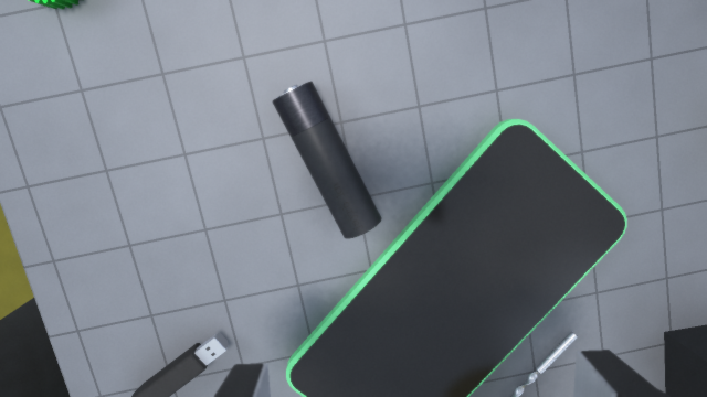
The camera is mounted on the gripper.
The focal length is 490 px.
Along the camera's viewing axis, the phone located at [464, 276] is 21.8 centimetres out.
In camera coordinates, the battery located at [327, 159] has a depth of 19.4 centimetres.
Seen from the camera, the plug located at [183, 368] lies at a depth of 21.5 centimetres.
